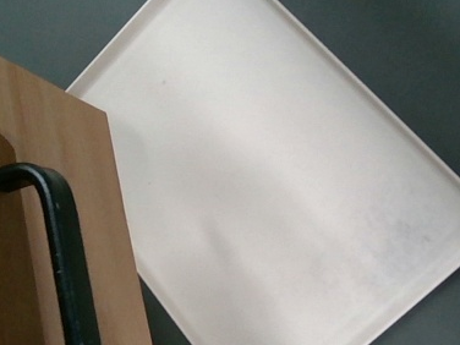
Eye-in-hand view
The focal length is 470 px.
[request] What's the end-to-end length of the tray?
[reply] 38.2 cm
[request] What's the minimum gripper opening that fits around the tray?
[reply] 27.0 cm
